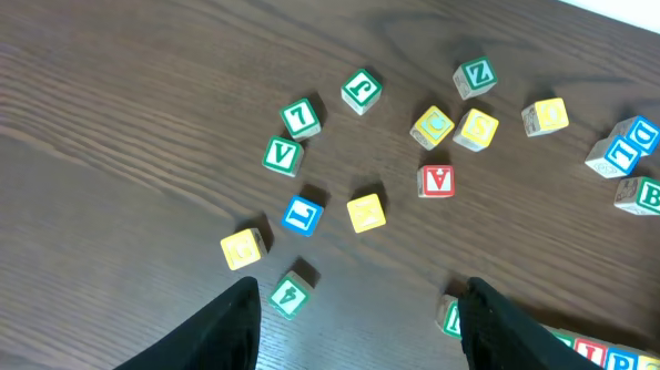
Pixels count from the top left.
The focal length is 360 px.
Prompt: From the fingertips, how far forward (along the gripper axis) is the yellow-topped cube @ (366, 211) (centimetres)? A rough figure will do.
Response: 22 cm

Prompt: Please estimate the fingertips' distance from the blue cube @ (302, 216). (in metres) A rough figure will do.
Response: 0.25 m

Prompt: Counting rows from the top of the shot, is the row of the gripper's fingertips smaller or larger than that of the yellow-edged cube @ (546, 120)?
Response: larger

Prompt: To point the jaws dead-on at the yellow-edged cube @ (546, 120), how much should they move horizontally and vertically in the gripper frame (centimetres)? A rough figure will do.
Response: 19 cm right / 4 cm down

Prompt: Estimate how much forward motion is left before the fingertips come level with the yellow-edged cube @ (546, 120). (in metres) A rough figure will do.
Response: 0.27 m

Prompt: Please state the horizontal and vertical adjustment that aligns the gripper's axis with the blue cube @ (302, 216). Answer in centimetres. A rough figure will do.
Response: 5 cm left / 12 cm down

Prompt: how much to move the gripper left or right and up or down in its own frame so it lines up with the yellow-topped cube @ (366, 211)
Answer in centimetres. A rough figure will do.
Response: 1 cm right / 11 cm down

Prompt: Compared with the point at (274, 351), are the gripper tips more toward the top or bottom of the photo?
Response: top

